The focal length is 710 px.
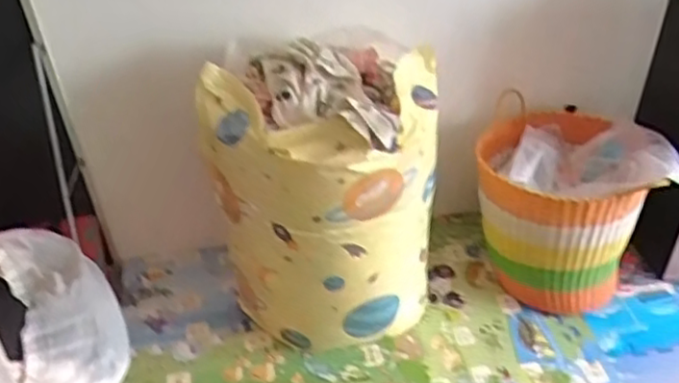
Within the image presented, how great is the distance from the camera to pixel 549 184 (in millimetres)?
1795

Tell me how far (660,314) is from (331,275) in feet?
2.829

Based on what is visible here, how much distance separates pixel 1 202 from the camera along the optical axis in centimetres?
167.8

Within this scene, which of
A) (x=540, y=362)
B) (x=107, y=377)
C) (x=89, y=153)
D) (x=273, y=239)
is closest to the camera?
(x=107, y=377)

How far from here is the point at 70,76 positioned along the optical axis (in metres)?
2.194

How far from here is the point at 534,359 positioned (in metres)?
1.726

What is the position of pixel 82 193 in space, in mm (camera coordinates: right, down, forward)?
(-634, 6, 1758)

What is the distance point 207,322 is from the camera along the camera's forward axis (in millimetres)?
1850

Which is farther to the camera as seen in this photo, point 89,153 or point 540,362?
point 89,153

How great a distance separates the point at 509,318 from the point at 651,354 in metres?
0.340

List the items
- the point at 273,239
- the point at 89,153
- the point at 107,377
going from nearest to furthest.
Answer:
1. the point at 107,377
2. the point at 273,239
3. the point at 89,153

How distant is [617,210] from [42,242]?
1.297 m

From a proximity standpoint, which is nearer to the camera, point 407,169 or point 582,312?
point 407,169

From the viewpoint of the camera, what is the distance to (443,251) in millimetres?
2186

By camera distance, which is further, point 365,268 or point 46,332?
point 365,268

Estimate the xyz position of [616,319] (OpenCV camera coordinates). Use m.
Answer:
(0.688, 0.320, 1.775)

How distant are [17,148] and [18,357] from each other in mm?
517

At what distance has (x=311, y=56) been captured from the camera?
5.214ft

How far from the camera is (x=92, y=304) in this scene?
1.457m

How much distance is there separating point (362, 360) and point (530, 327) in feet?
1.439

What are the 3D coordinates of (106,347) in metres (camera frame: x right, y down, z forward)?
(-0.451, 0.302, 1.379)

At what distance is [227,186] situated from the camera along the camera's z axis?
1.552 meters

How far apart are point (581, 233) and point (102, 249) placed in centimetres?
123.5
